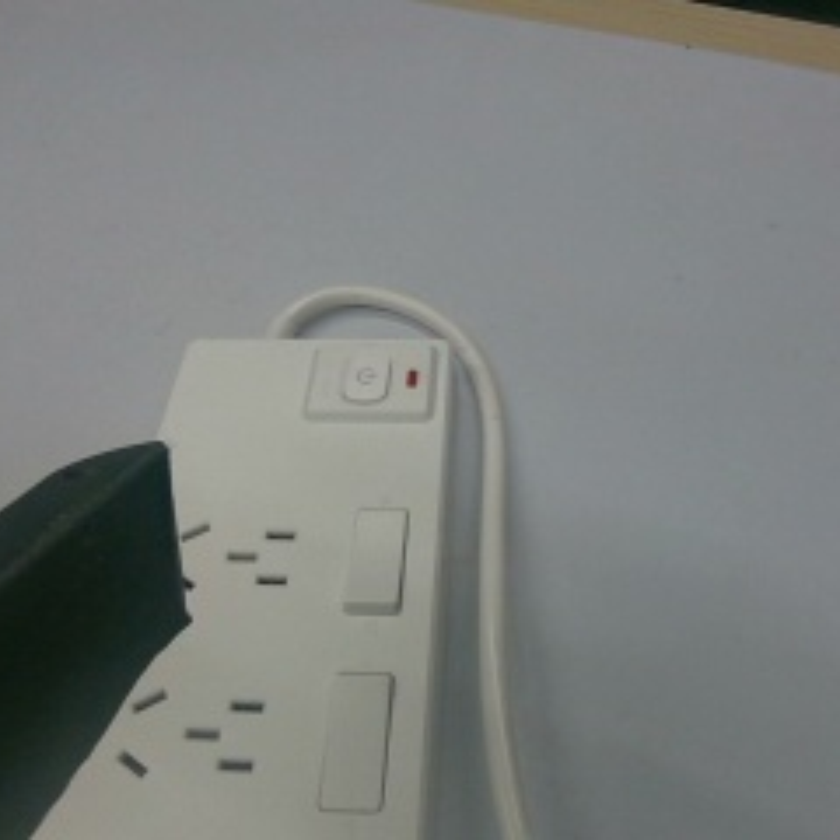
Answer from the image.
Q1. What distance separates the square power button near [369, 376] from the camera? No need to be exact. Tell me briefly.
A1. About 23 cm.

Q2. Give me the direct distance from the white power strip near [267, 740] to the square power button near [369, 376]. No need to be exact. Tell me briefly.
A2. 10 cm

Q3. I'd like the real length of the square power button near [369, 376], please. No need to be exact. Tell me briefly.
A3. Maybe 4 cm.

